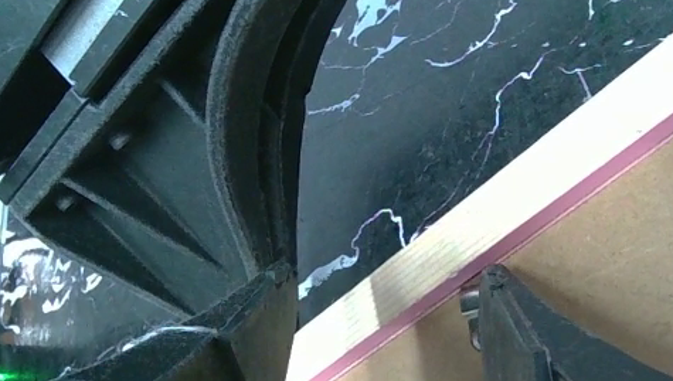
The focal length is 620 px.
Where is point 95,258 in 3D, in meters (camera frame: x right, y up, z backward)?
(-0.064, -0.018, -0.174)

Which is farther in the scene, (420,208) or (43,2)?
(420,208)

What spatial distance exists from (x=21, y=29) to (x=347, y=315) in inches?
4.29

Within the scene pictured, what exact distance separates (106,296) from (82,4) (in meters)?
0.23

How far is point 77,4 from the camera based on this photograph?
125 millimetres

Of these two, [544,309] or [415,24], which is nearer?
[544,309]

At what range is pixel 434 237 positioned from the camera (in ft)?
0.55

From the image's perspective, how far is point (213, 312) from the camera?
0.11 m

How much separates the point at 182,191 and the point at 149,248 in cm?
2.4

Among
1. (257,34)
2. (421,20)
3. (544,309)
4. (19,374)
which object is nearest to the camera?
(544,309)

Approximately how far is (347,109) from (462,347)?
0.330ft

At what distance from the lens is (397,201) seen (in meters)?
0.20

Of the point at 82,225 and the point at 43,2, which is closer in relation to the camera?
the point at 43,2

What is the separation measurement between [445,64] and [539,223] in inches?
2.67

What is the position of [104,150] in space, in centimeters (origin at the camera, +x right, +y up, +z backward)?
(-5.6, 1.0, -15.8)

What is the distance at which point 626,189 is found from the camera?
13.6 cm

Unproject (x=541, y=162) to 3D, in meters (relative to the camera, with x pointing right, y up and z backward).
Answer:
(0.052, 0.007, -0.149)

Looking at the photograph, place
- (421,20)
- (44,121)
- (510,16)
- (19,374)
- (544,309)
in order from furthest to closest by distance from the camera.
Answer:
(19,374)
(421,20)
(510,16)
(44,121)
(544,309)

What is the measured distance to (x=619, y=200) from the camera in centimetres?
13.6

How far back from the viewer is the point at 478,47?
0.609ft

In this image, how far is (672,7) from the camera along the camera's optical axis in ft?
0.47

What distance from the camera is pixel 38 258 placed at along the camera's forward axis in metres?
0.40

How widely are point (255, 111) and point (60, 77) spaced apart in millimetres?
44
